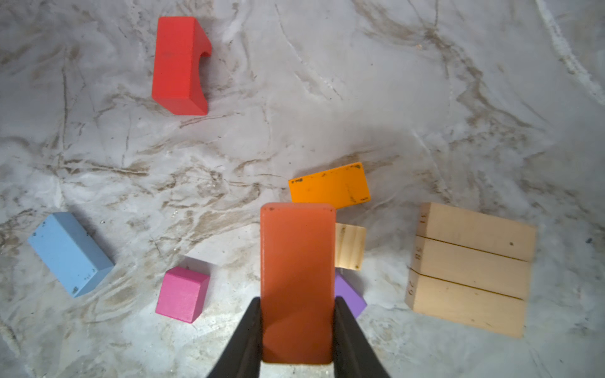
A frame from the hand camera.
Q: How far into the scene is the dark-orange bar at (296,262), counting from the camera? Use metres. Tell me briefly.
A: Estimated at 0.084 m.
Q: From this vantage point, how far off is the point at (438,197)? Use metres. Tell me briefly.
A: Roughly 0.171 m.
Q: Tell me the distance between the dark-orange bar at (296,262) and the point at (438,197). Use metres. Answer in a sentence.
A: It comes to 0.144 m.
